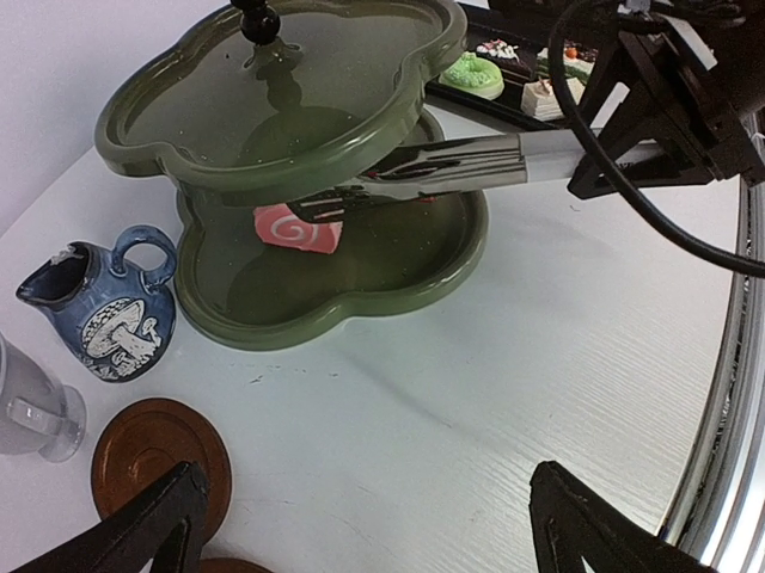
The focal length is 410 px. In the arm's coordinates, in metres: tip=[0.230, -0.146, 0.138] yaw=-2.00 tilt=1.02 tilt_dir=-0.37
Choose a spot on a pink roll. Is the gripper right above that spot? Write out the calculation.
Pink roll: pixel (280, 227)
Where the gripper would land: (394, 502)
Offset right in the picture: about -0.071 m
Offset up in the picture: about 0.169 m
Picture right, in the arm's axes = (cos(yaw), sin(yaw)) = (cos(-2.00), sin(-2.00)) = (-0.416, -0.909)
Picture up, in the arm's axes = (-sin(yaw), cos(yaw)) = (0.909, -0.416)
Move = offset right * picture right + offset up * picture up = -0.071 * (-0.416, -0.909) + 0.169 * (0.909, -0.416) = (0.183, -0.006) m
Target = tip + move = (0.230, -0.146) + (0.183, -0.006) = (0.413, -0.152) m
Distance to move = sqrt(0.183^2 + (-0.006)^2) = 0.183 m
Lined up (within 0.02 m)? 0.183 >= 0.02, so no
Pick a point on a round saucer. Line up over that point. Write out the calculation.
Round saucer: pixel (158, 432)
Where the gripper would land: (394, 502)
Offset right in the picture: about -0.157 m
Offset up in the picture: about 0.035 m
Picture right, in the arm's axes = (cos(yaw), sin(yaw)) = (cos(-2.00), sin(-2.00)) = (-0.416, -0.909)
Picture up, in the arm's axes = (-sin(yaw), cos(yaw)) = (0.909, -0.416)
Move = offset right * picture right + offset up * picture up = -0.157 * (-0.416, -0.909) + 0.035 * (0.909, -0.416) = (0.097, 0.128) m
Target = tip + move = (0.230, -0.146) + (0.097, 0.128) = (0.327, -0.018) m
Distance to move = sqrt(0.097^2 + 0.128^2) = 0.161 m
Lined up already (within 0.02 m)? 0.161 >= 0.02, so no
